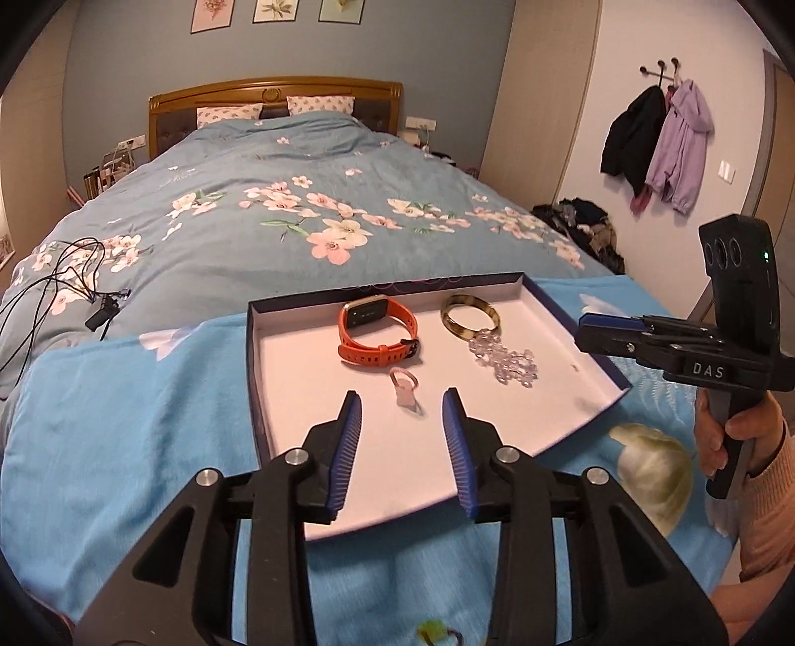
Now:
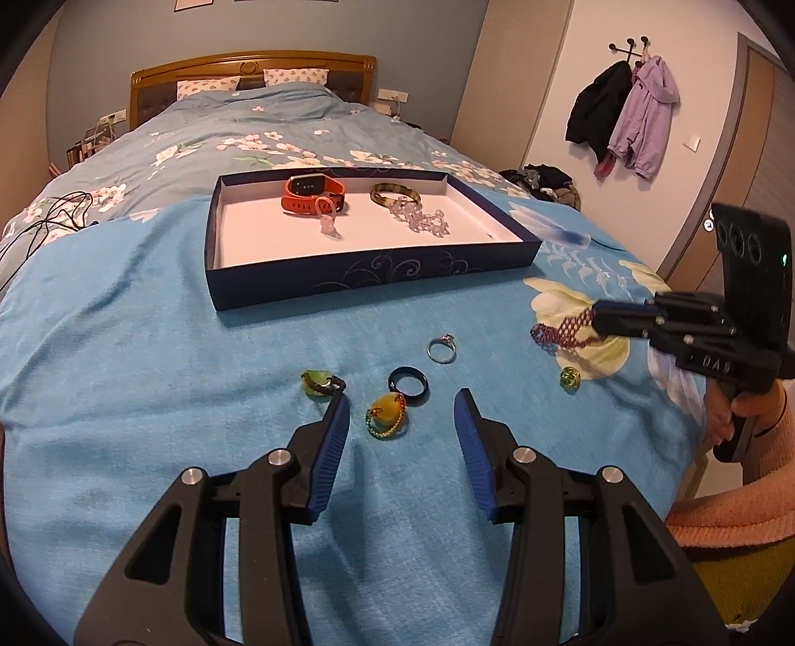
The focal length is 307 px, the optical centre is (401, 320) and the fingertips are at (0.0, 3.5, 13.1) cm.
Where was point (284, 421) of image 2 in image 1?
out of view
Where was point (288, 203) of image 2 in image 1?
[349, 353]
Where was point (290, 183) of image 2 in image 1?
[345, 314]
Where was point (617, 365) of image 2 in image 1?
[681, 511]
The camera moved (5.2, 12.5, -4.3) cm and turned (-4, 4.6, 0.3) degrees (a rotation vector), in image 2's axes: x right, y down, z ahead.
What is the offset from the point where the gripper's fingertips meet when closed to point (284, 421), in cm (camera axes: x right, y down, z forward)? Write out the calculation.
Same point in image 1: out of view, so can't triangulate
Depth by eye ≈ 13.5 cm
Right of the camera ≈ -5.6 cm
Down from the camera ≈ 4.9 cm
Offset = (right, down, depth) - fingertips = (-5.6, 4.9, 13.5) - (0.0, 3.5, 13.1) = (-5.6, 1.4, 0.4) cm
Between the fingers? no
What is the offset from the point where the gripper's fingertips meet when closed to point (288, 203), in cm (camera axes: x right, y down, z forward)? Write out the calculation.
Same point in image 1: (349, 353)
Lens distortion: too large to triangulate
Depth by eye ≈ 27.2 cm
Right of the camera ≈ -11.0 cm
Down from the camera ≈ -11.5 cm
Offset = (right, down, depth) - fingertips = (-11.0, -11.5, 27.2) - (0.0, 3.5, 13.1) = (-11.0, -15.0, 14.1) cm
Between the fingers? no
